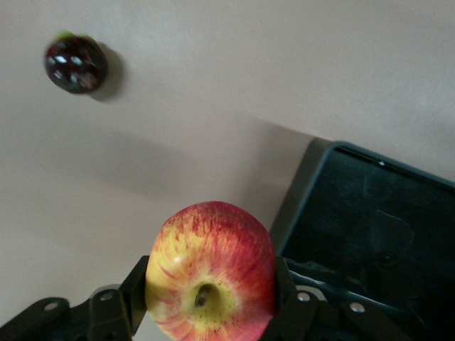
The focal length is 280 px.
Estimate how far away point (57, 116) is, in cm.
34.5
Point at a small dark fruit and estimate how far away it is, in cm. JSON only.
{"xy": [75, 60], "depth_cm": 27.8}
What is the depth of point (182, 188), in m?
0.353
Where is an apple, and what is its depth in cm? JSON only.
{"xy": [210, 271], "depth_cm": 12.5}
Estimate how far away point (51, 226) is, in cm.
38.8
